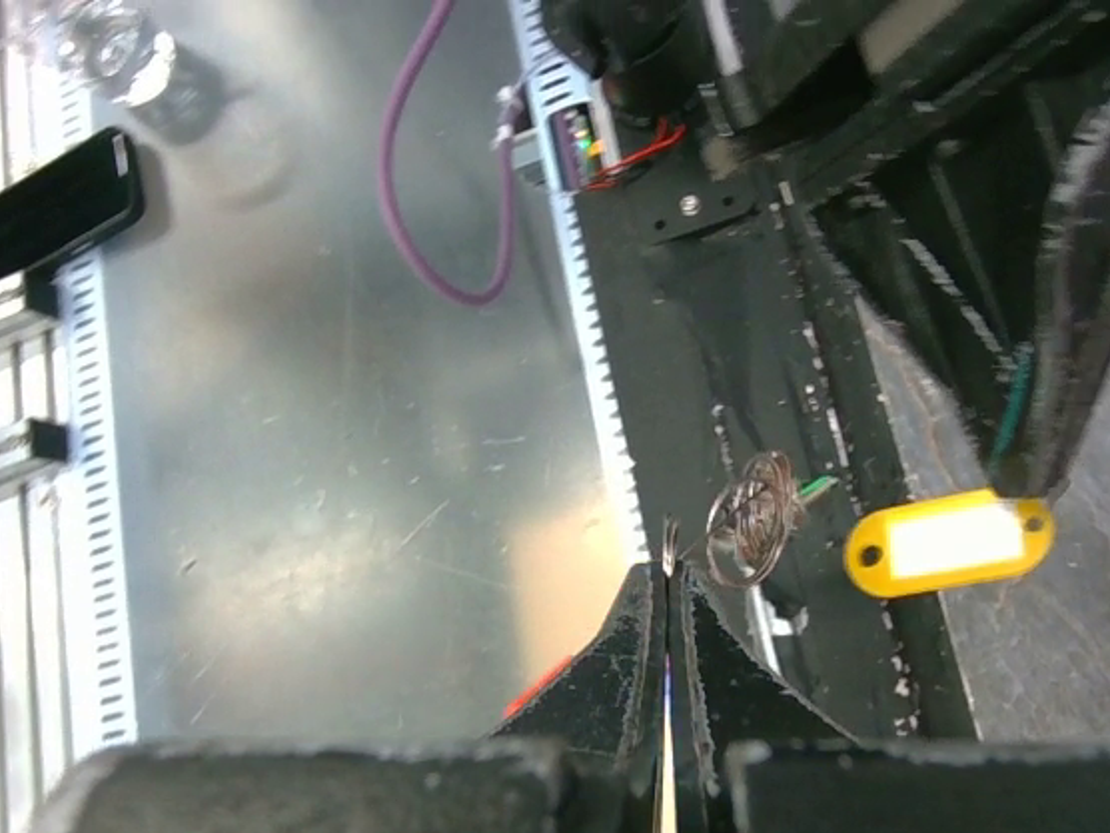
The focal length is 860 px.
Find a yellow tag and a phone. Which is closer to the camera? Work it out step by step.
Yellow tag: at (967, 538), depth ≈ 19.7 cm
Phone: at (68, 208), depth ≈ 60.2 cm
Compare the depths: 19.7 < 60.2
Answer: yellow tag
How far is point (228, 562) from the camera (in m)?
0.535
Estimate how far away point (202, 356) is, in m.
0.566
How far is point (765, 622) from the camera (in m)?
0.440
